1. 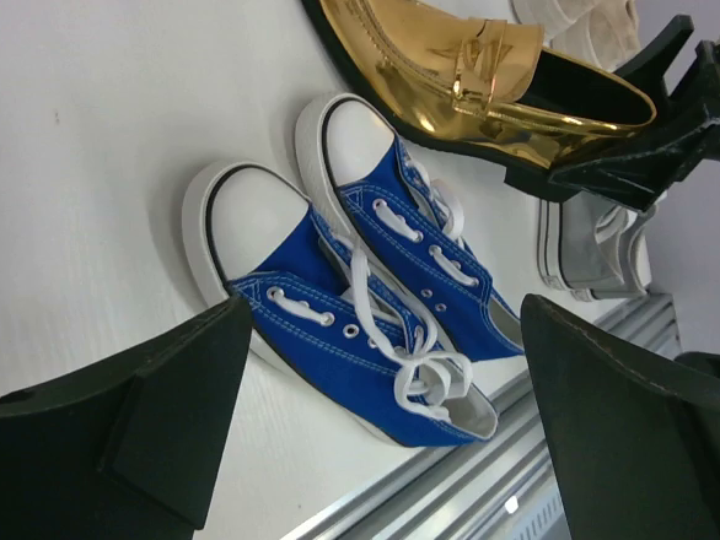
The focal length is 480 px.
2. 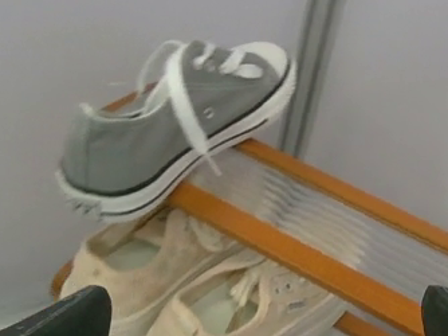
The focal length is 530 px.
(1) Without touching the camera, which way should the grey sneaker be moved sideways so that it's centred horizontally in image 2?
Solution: right
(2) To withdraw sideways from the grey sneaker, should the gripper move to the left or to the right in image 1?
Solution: left
